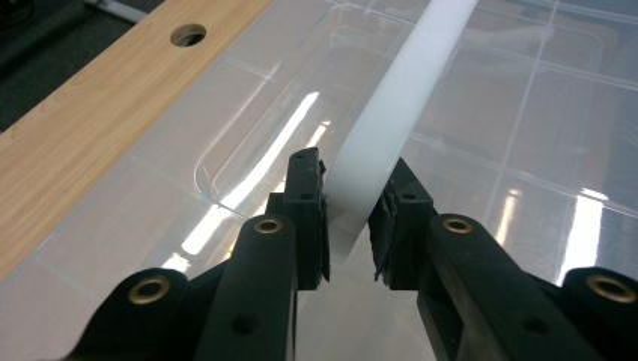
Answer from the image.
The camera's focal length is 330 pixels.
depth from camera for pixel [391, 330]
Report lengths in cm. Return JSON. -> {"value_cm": 25.5}
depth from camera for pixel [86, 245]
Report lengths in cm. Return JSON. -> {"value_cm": 30.2}
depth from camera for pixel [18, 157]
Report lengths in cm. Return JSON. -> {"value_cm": 35.4}
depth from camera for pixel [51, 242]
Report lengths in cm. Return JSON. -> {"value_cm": 30.5}
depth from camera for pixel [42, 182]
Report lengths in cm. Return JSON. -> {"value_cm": 33.7}
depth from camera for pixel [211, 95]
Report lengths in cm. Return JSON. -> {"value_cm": 38.6}
